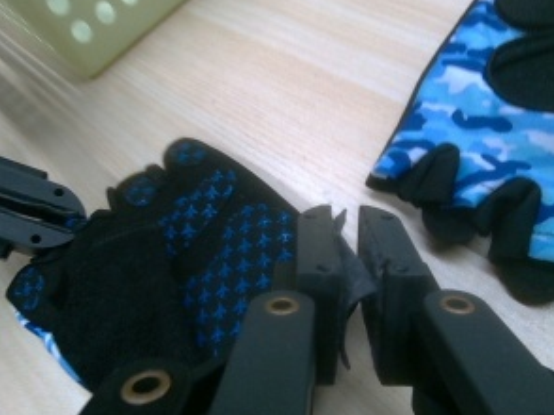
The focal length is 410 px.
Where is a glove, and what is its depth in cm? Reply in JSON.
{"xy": [138, 293], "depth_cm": 10.3}
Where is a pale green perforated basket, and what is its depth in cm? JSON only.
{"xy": [89, 19], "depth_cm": 19.6}
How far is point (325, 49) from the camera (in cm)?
18.1
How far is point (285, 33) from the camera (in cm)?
19.3
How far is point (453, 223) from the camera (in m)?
0.119
